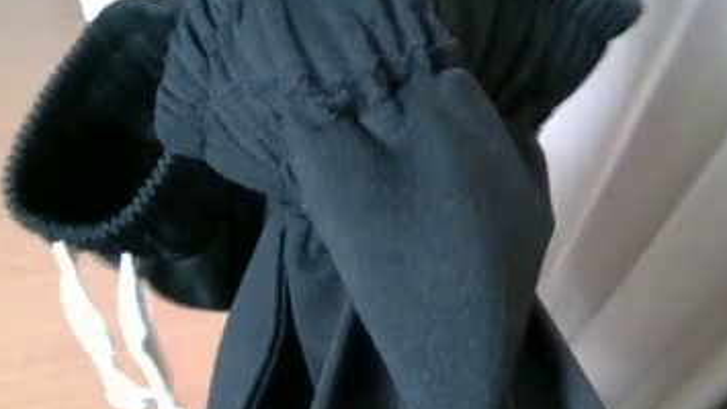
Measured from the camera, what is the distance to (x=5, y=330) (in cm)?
136.6

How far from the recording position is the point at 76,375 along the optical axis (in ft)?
4.309

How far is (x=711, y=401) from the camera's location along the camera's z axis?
84.5 cm

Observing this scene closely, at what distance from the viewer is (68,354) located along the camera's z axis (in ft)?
4.393

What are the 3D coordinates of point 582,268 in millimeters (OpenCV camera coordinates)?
(409, 122, 1222)

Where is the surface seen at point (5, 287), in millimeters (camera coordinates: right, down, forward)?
(-781, 182, 1436)

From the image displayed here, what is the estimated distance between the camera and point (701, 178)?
2.799 feet

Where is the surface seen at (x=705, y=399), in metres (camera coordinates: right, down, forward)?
(0.461, 0.263, 0.855)

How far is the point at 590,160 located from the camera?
1151mm

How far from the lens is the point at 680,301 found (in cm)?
95.4

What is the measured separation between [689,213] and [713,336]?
19.4cm

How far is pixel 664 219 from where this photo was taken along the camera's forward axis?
1006 millimetres

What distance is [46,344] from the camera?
1354mm
